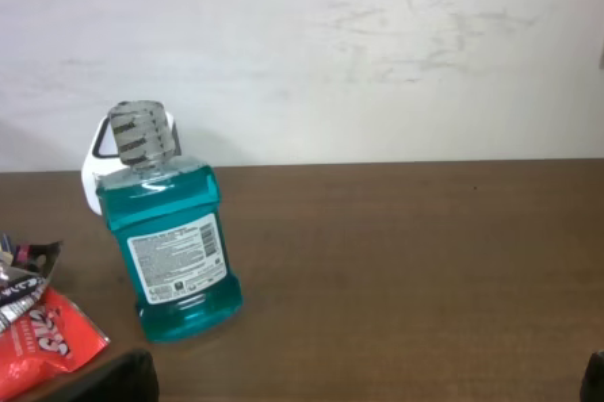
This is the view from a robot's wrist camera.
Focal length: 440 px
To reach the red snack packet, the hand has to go left.
